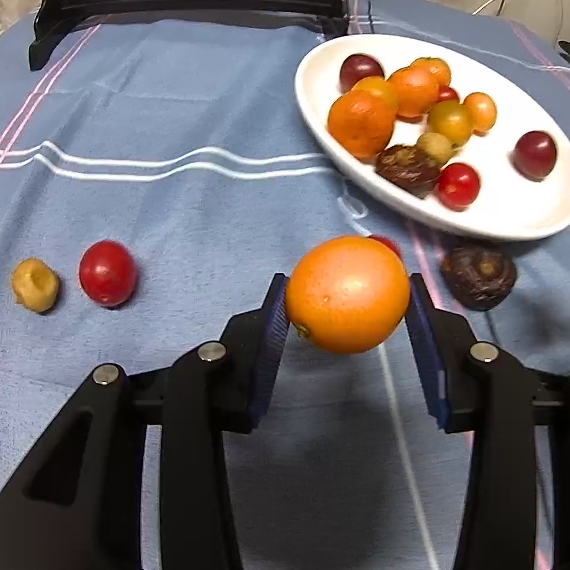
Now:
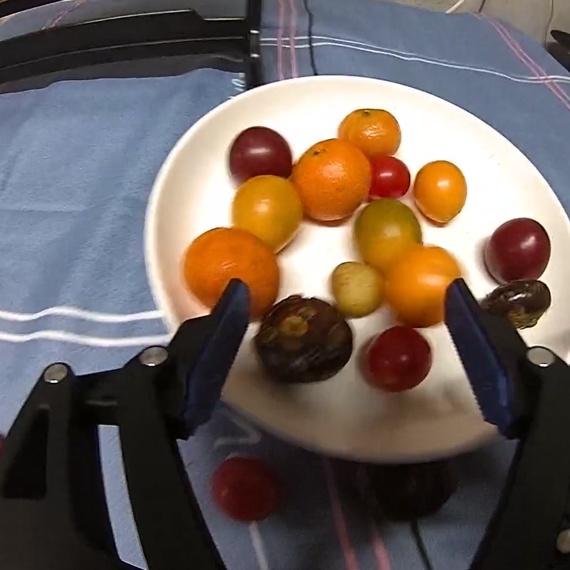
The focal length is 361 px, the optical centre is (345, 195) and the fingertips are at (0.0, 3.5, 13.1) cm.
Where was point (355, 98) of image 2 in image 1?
[418, 53]
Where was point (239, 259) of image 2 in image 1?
[375, 106]
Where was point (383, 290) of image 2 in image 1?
[452, 149]
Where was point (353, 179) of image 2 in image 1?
[429, 88]
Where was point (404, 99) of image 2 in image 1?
[453, 56]
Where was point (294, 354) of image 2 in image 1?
[408, 167]
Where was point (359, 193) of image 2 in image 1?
[432, 98]
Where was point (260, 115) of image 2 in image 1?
[361, 49]
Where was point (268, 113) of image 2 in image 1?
[365, 49]
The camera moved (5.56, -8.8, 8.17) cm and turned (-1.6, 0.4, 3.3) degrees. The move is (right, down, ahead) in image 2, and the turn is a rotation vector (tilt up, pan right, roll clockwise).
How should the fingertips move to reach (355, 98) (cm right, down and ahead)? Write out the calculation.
Match in image 1: (418, 53)
Lens distortion: too large to triangulate
Depth by eye ≈ 26.6 cm
Right of the camera ≈ 0.7 cm
Down from the camera ≈ -7.4 cm
From the fingertips = (right, down, depth) − fingertips = (0.7, -7.4, 26.6) − (0.0, 3.5, 13.1) = (0.7, -10.9, 13.5) cm
Between the fingers? no
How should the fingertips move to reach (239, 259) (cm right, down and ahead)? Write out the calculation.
Match in image 1: (375, 106)
Lens distortion: small
Corrected for the turn = (375, 106) rotated by (1.6, -0.4, -3.3) degrees = (367, 94)
Shift in y = 94 − 259 = -165 px
Pixels from centre = 94 − 195 = -101 px
Depth = (focal length × move down − pixels from centre × move ahead) ÷ shift = (361 × (-8.8) − (-101) × 8.17) ÷ (-165) = (-3176.8 − (-825.17)) ÷ (-165) = -2351.63 ÷ (-165) = 14.3 cm
Right of the camera ≈ -4.4 cm
Down from the camera ≈ 2.7 cm
From the fingertips = (right, down, depth) − fingertips = (-4.4, 2.7, 14.3) − (0.0, 3.5, 13.1) = (-4.4, -0.8, 1.2) cm
Between the fingers? maybe
